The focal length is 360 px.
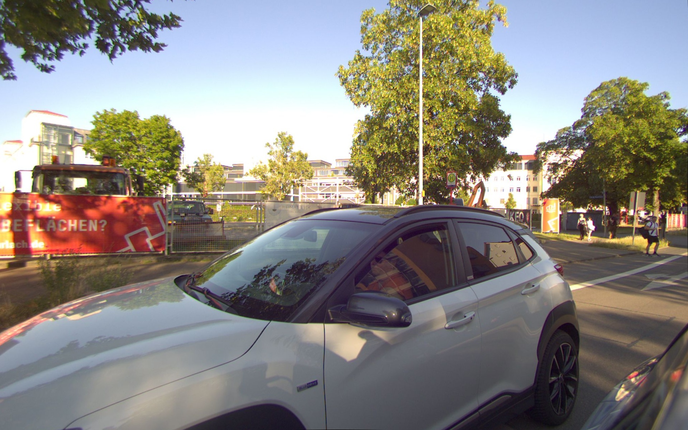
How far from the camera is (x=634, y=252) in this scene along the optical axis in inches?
646

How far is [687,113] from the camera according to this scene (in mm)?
21377

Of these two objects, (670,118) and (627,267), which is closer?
(627,267)

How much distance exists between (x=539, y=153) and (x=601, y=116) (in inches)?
787

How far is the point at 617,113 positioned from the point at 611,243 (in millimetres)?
7578

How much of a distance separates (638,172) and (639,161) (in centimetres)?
273

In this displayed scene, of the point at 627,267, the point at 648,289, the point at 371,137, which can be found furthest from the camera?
the point at 371,137

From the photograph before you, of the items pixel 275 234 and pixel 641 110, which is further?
pixel 641 110

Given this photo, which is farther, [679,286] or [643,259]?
[643,259]

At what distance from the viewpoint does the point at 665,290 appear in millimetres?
7477

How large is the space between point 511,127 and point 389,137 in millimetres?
6036

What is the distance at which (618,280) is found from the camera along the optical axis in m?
8.72

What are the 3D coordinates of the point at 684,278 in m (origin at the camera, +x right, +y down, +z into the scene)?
(8.93, 1.67, 9.20)

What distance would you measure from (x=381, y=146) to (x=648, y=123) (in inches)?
587

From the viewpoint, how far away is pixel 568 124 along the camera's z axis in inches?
1532

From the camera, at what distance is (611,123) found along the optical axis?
21187 millimetres

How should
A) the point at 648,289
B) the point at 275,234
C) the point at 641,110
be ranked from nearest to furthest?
the point at 275,234 < the point at 648,289 < the point at 641,110

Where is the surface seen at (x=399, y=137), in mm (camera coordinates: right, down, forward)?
(2815, -3315, 16565)

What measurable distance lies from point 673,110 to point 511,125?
12.4 meters

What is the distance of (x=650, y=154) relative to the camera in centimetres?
2075

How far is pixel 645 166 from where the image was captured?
2148cm

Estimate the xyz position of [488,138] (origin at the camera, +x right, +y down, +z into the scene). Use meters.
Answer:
(6.87, -3.22, 16.39)

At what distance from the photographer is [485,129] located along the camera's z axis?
1707 cm
